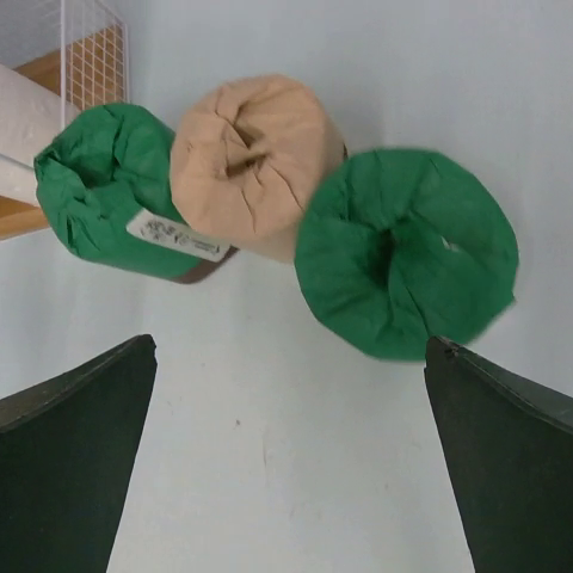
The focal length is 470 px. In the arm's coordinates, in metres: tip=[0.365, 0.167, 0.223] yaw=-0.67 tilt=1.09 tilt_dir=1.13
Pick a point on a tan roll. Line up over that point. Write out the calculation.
Tan roll: at (256, 148)
Going straight down, the gripper lands at: (365, 348)
Error right in the image ≈ -0.062 m
Error up in the image ≈ 0.119 m
Image right, in the arm's axes = (cos(yaw), sin(yaw)) = (cos(-0.67), sin(-0.67)) = (0.784, -0.621)
Image up, in the arm's axes = (-sin(yaw), cos(yaw)) = (0.621, 0.784)
Move = error right × image right + error up × image up = -0.062 × (0.784, -0.621) + 0.119 × (0.621, 0.784) = (0.025, 0.132) m
New position = tip + move = (0.365, 0.167) + (0.025, 0.132) = (0.390, 0.299) m
Length of the move = √(0.025² + 0.132²) = 0.134 m
Lined up before the move (within 0.02 m)? 0.134 ≥ 0.02, so no
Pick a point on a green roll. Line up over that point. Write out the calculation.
Green roll: at (407, 259)
Going straight down, the gripper lands at: (365, 348)
Error right in the image ≈ 0.024 m
Error up in the image ≈ 0.043 m
Image right, in the arm's axes = (cos(yaw), sin(yaw)) = (cos(-0.67), sin(-0.67)) = (0.784, -0.621)
Image up, in the arm's axes = (-sin(yaw), cos(yaw)) = (0.621, 0.784)
Move = error right × image right + error up × image up = 0.024 × (0.784, -0.621) + 0.043 × (0.621, 0.784) = (0.046, 0.019) m
New position = tip + move = (0.365, 0.167) + (0.046, 0.019) = (0.411, 0.186) m
Length of the move = √(0.046² + 0.019²) = 0.050 m
Lined up before the move (within 0.02 m)? 0.050 ≥ 0.02, so no
